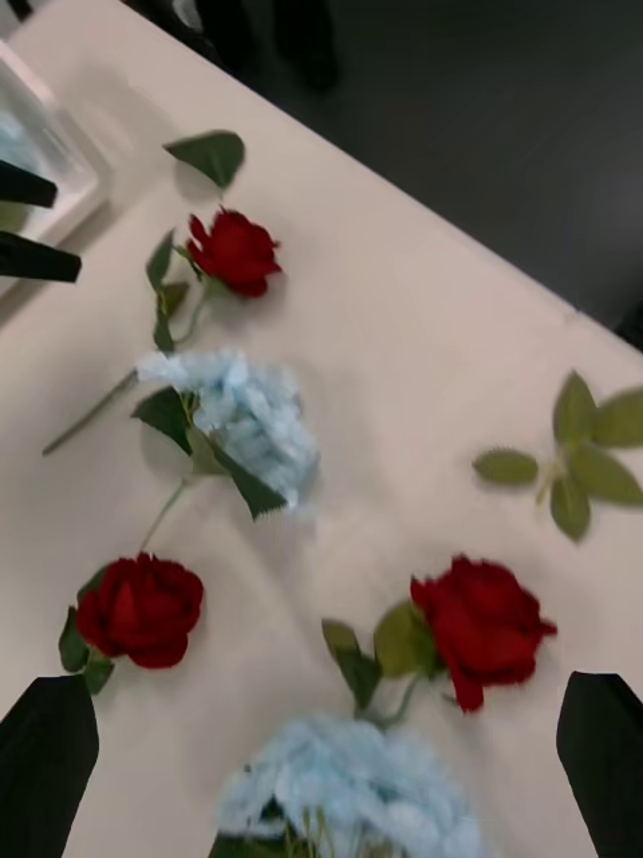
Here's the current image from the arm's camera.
### Sorting the image centre and the rose stem at (63, 439) by x descending, which comes first, the centre or the object?
the centre

### If a person has spotted the red rose at (482, 624), is looking rightward in the picture the right advice for finding the rose stem at (63, 439)?
no

### If someone blew on the red flower at (144, 609) from the side facing the middle of the photo, which way would it drift in the image, left or right?
left

### If every pixel's y were replaced by height minus y, which side would the red flower at (144, 609) land on, right or left?
left

### In a top-to-bottom list of what's in the photo, would the rose stem at (63, 439) be placed ahead of the blue flower at (362, 784)?
yes

### If this photo were flipped upside down, would the rose stem at (63, 439) appear above the red flower at (144, 609)?
no

